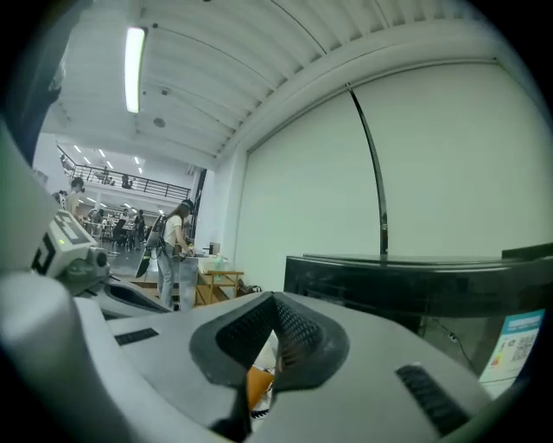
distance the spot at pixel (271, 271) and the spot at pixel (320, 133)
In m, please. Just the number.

1.393

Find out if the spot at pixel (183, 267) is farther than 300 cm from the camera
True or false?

false

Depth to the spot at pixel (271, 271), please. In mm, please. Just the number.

1224

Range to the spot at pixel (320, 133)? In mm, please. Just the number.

1049

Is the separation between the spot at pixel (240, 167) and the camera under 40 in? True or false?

false

